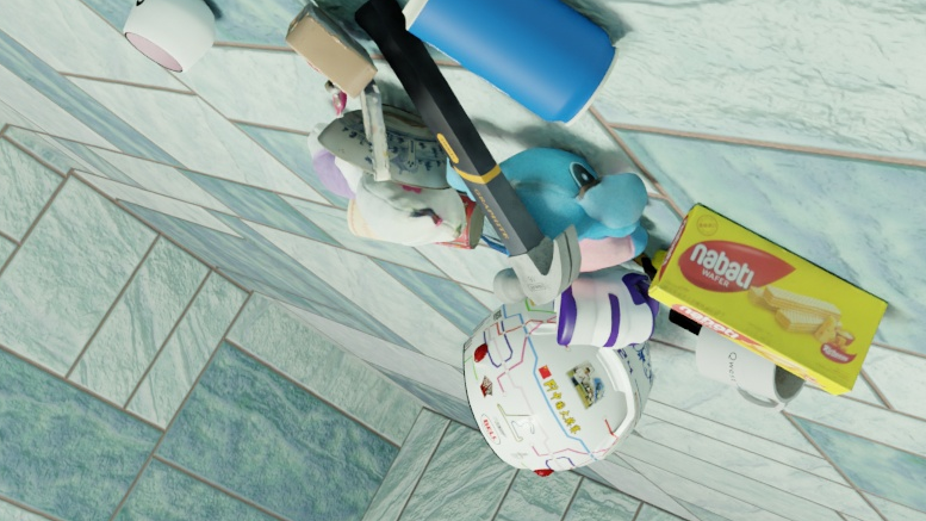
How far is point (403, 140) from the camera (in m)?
1.12
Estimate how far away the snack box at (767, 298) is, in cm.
101.0
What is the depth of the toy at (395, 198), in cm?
123.4
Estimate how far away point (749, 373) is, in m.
1.16
